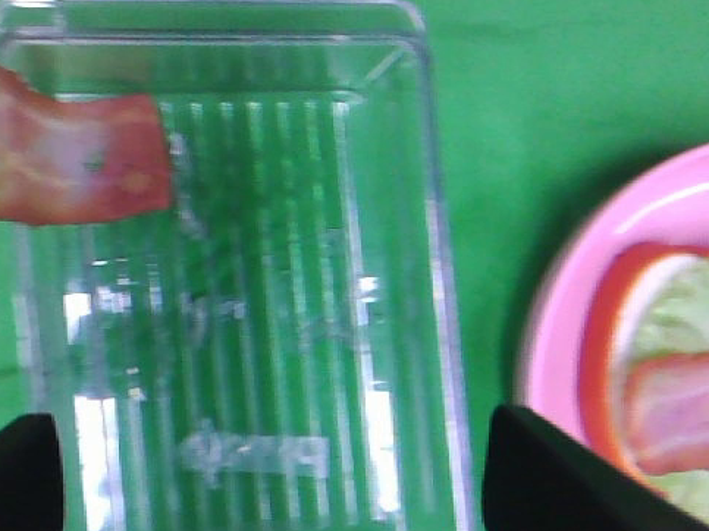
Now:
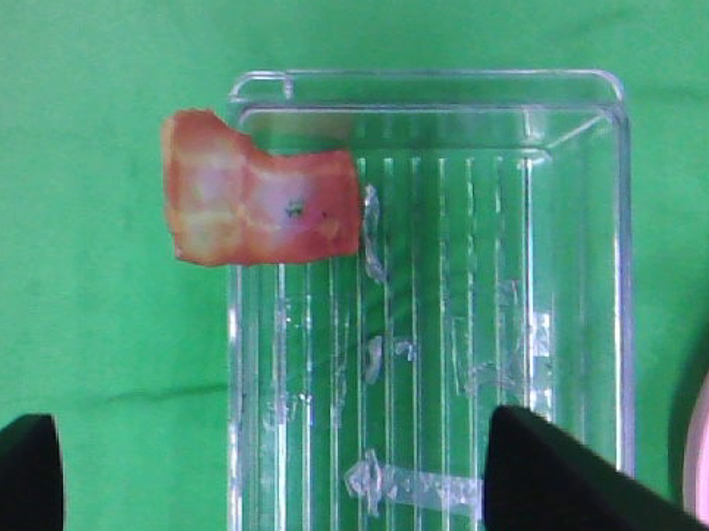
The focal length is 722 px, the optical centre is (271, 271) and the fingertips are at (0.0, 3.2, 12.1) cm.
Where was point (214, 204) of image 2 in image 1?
out of view
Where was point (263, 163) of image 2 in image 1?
[46, 108]
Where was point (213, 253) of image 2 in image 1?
out of view
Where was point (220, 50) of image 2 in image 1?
out of view
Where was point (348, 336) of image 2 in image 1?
[169, 300]
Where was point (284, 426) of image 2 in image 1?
[104, 403]
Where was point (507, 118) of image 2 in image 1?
[314, 56]
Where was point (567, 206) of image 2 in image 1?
[383, 148]
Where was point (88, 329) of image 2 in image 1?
out of view
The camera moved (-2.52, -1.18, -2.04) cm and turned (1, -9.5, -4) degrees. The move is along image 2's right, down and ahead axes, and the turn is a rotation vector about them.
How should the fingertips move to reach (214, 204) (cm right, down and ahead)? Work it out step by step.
In image 1: out of view, so can't triangulate
Estimated depth ≈ 21.4 cm
Right of the camera = (x - centre x) * depth / focal length = (214 - 271) * 21.4 / 722 = -1.7 cm
Down from the camera = (y - centre y) * depth / focal length = (204 - 271) * 21.4 / 722 = -2.0 cm
Offset = (right, down, depth) - fingertips = (-1.7, -2.0, 21.4) - (0.0, 3.2, 12.1) = (-1.7, -5.2, 9.3) cm
Between the fingers? no
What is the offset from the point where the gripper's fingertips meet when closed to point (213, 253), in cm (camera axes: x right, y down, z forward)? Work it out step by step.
In image 1: out of view, so can't triangulate
Estimated depth ≈ 21.4 cm
Right of the camera = (x - centre x) * depth / focal length = (213 - 271) * 21.4 / 722 = -1.7 cm
Down from the camera = (y - centre y) * depth / focal length = (253 - 271) * 21.4 / 722 = -0.5 cm
Offset = (right, down, depth) - fingertips = (-1.7, -0.5, 21.4) - (0.0, 3.2, 12.1) = (-1.7, -3.7, 9.3) cm
Between the fingers? no
